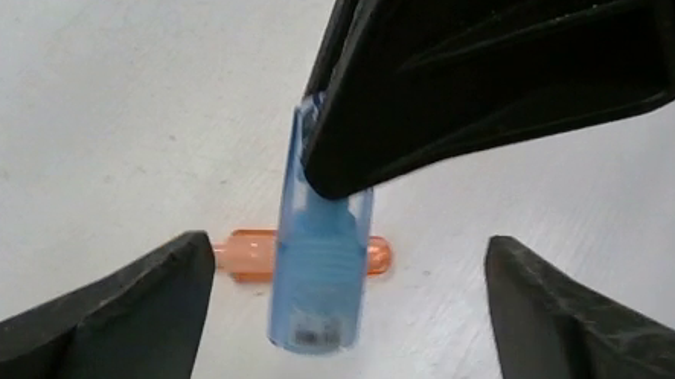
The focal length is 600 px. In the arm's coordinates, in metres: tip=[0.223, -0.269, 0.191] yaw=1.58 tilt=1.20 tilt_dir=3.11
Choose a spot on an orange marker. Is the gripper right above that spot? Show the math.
Orange marker: at (246, 254)
Where the gripper would land: (344, 253)
Error right in the picture ≈ -0.042 m
Error up in the picture ≈ 0.027 m
Picture right, in the arm's axes = (cos(yaw), sin(yaw)) = (cos(1.58), sin(1.58)) = (-0.009, 1.000)
Picture up, in the arm's axes = (-sin(yaw), cos(yaw)) = (-1.000, -0.009)
Move = error right · picture right + error up · picture up = -0.042 · (-0.009, 1.000) + 0.027 · (-1.000, -0.009) = (-0.027, -0.042) m
Target = tip + move = (0.223, -0.269) + (-0.027, -0.042) = (0.196, -0.311) m
Distance to move = √((-0.027)² + (-0.042)²) = 0.050 m
Lined up (within 0.02 m)? 0.050 ≥ 0.02, so no
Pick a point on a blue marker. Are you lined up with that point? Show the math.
Blue marker: at (323, 235)
Where the gripper would land: (344, 253)
Error right in the picture ≈ -0.006 m
Error up in the picture ≈ 0.004 m
Picture right, in the arm's axes = (cos(yaw), sin(yaw)) = (cos(1.58), sin(1.58)) = (-0.009, 1.000)
Picture up, in the arm's axes = (-sin(yaw), cos(yaw)) = (-1.000, -0.009)
Move = error right · picture right + error up · picture up = -0.006 · (-0.009, 1.000) + 0.004 · (-1.000, -0.009) = (-0.004, -0.006) m
Target = tip + move = (0.223, -0.269) + (-0.004, -0.006) = (0.219, -0.275) m
Distance to move = √((-0.004)² + (-0.006)²) = 0.007 m
Lined up (within 0.02 m)? 0.007 < 0.02, so yes
